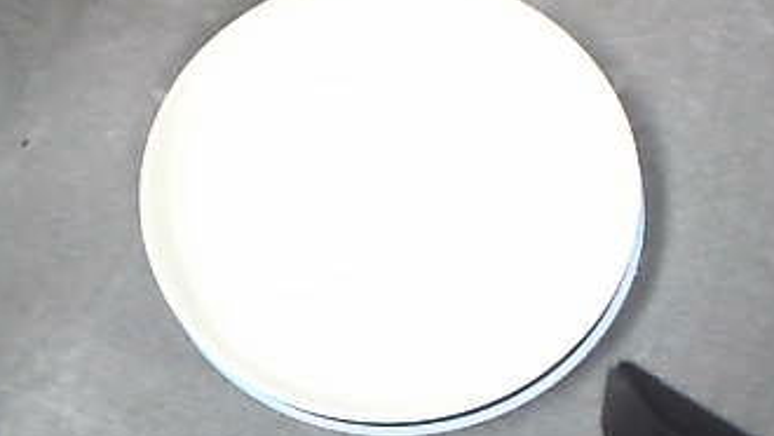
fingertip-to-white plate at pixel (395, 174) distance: 0.344m
